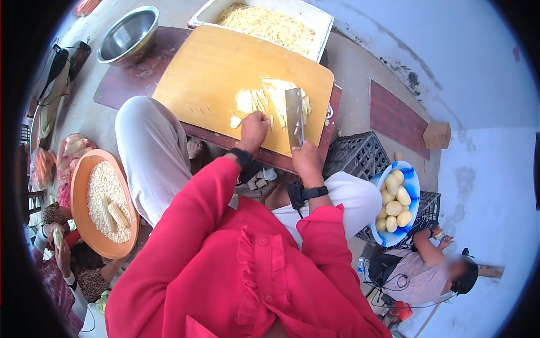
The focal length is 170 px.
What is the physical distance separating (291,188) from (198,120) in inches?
13.57

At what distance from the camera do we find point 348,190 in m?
0.45

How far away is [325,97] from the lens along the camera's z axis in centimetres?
59.7

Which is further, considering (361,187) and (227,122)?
(227,122)

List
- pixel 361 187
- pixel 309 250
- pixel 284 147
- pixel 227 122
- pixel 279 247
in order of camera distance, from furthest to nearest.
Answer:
pixel 284 147 > pixel 227 122 > pixel 361 187 > pixel 309 250 > pixel 279 247

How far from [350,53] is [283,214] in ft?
3.88

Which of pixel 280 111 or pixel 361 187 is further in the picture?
pixel 280 111

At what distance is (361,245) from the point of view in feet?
3.45

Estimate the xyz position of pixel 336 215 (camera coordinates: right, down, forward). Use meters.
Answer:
(0.122, 0.101, 0.386)

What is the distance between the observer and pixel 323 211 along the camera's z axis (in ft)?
1.26

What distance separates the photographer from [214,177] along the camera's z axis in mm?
321

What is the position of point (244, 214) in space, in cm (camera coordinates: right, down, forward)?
(-9.0, 9.4, 37.5)

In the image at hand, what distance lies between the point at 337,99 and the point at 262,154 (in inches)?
15.17

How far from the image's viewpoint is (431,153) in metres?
1.31

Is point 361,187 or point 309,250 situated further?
point 361,187

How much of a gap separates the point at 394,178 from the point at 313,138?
0.41 metres

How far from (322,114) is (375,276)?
0.93m

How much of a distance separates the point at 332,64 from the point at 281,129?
0.74 meters

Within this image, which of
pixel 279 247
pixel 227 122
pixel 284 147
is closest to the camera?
pixel 279 247

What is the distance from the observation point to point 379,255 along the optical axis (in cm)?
82.6

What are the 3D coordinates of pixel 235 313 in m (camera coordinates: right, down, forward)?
(-0.051, 0.145, 0.128)

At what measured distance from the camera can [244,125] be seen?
0.44 metres

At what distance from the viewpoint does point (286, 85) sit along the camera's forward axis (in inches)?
20.93
